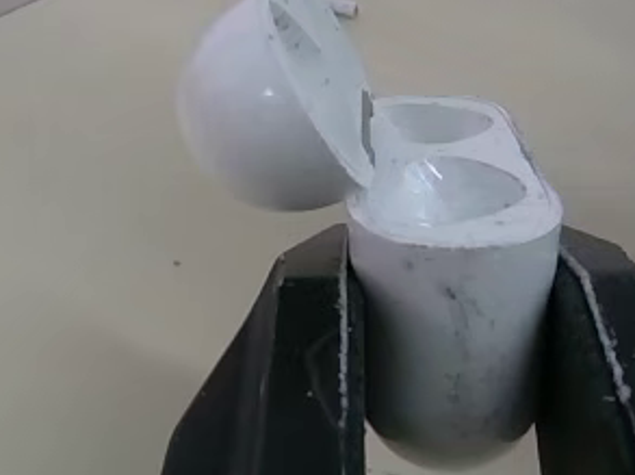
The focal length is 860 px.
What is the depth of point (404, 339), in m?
0.077
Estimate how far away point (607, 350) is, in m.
0.069
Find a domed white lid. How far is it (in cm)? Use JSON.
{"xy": [274, 103], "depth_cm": 7.5}
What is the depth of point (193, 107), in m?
0.077
